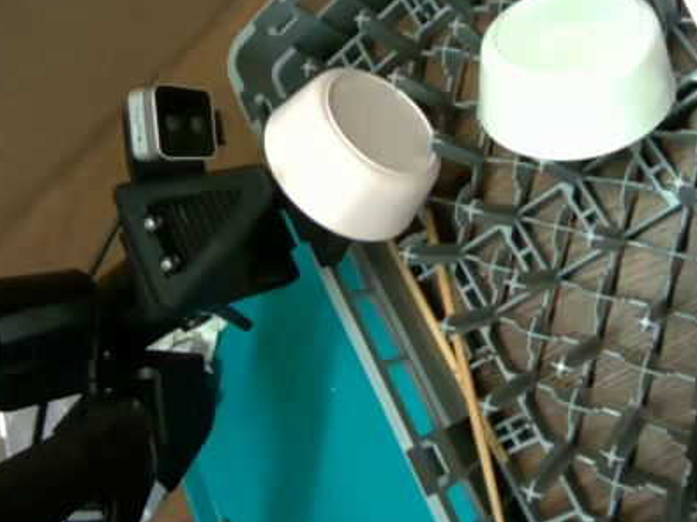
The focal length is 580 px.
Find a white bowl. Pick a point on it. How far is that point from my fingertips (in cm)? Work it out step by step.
Where the fingertips would meet: pixel (420, 433), depth ≈ 9.5 cm
White bowl: pixel (574, 69), depth ≈ 31.1 cm
Ahead = object depth - fingertip depth = 31.1 - 9.5 = 21.6 cm
Right of the fingertips ≈ 8.3 cm
Down from the fingertips ≈ -11.8 cm
Total distance = sqrt(ahead^2 + right^2 + down^2) = sqrt(21.6^2 + 8.3^2 + (-11.8)^2) = 26.0 cm
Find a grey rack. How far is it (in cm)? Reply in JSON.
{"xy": [586, 242], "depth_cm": 39.8}
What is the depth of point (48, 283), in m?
0.307
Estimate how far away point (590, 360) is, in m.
0.390
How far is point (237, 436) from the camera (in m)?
0.553
